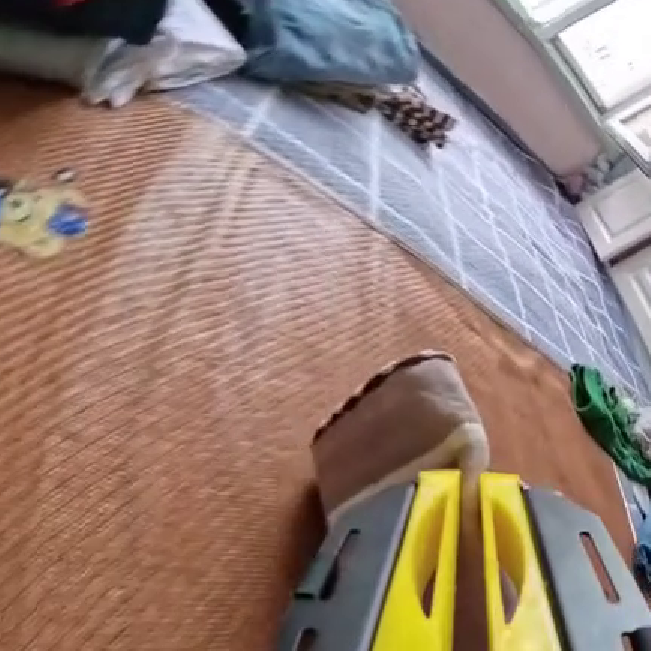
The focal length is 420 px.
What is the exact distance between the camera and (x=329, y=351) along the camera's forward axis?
532 millimetres

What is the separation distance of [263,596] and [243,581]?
2.0cm

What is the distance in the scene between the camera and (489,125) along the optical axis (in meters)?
2.627

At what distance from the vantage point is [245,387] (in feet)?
1.391

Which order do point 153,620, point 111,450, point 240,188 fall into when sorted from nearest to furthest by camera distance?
point 153,620, point 111,450, point 240,188

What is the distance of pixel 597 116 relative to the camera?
2.687 metres

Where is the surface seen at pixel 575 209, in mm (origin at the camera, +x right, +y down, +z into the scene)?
(1761, -999, 2855)

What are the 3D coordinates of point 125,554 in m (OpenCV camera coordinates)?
(-0.154, 0.144, 0.266)

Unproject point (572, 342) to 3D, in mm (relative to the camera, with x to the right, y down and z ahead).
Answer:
(845, 20, 1320)

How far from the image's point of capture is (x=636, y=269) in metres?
2.234

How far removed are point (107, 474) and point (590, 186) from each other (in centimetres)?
349.7

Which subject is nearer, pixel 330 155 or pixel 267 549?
pixel 267 549

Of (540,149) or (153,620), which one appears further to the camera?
(540,149)

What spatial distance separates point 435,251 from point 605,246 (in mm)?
2174

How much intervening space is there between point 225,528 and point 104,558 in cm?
10.1

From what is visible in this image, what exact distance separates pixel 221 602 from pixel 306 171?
668mm

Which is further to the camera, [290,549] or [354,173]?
[354,173]

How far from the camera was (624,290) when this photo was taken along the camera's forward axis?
7.331ft

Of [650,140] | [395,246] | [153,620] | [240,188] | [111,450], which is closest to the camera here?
[153,620]

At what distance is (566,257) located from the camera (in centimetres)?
200.5

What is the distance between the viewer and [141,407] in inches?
13.76

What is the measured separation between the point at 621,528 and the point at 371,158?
3.671 ft

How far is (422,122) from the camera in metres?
1.289
